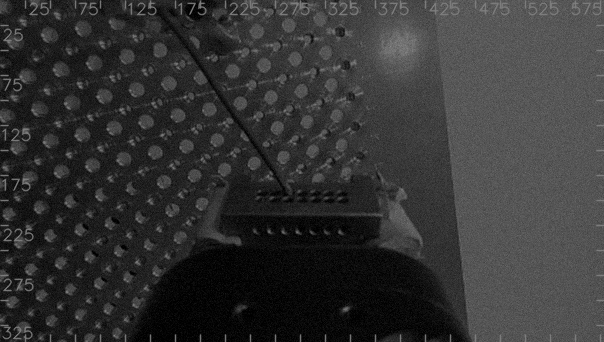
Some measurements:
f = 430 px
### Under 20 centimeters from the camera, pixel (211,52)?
no

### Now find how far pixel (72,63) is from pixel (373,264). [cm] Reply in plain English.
24.5 centimeters or so.

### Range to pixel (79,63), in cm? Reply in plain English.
Somewhere near 25.7 centimeters.

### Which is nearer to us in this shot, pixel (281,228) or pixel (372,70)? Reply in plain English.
That would be pixel (281,228).

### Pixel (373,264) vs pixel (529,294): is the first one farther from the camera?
no

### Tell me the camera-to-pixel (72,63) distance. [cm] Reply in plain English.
Somewhere near 25.7 centimeters.

